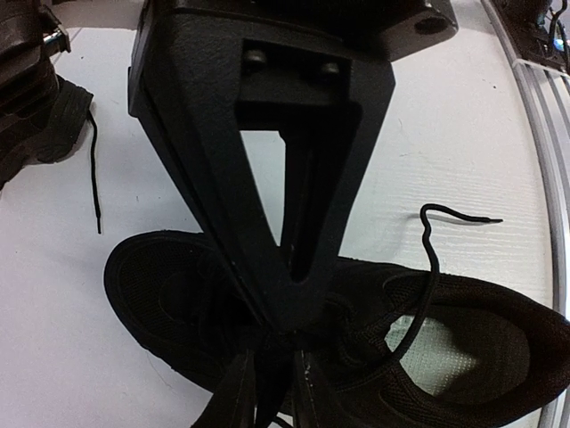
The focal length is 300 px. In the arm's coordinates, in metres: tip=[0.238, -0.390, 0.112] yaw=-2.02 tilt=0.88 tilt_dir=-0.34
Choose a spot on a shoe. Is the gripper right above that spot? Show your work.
Shoe: pixel (482, 358)
Where the gripper would land: (300, 350)
Error right in the picture: about 0.104 m
Error up in the picture: about -0.013 m
Picture right, in the arm's axes = (cos(yaw), sin(yaw)) = (cos(-2.02), sin(-2.02)) = (-0.434, -0.901)
Picture up, in the arm's axes = (-sin(yaw), cos(yaw)) = (0.901, -0.434)
Move = error right * picture right + error up * picture up = 0.104 * (-0.434, -0.901) + (-0.013) * (0.901, -0.434) = (-0.057, -0.088) m
New position = tip + move = (0.238, -0.390) + (-0.057, -0.088) = (0.181, -0.478) m
Length of the move = sqrt((-0.057)^2 + (-0.088)^2) = 0.105 m
Lined up (within 0.02 m)? 0.105 >= 0.02, so no
